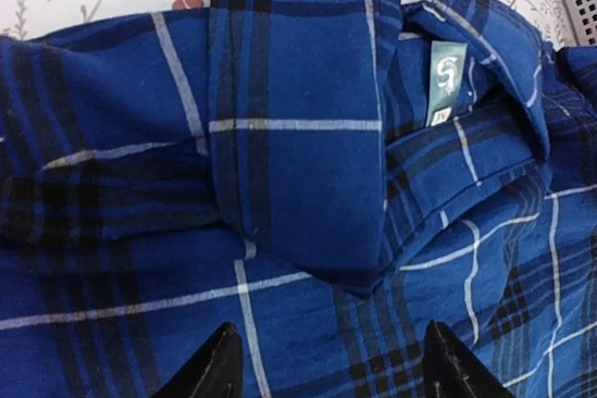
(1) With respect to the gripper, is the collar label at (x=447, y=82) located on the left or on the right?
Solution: right
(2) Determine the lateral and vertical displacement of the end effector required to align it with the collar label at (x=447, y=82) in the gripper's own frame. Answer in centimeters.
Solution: right by 4.8 centimeters and up by 5.0 centimeters
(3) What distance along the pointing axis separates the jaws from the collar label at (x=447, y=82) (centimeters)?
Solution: ~8.6 centimeters
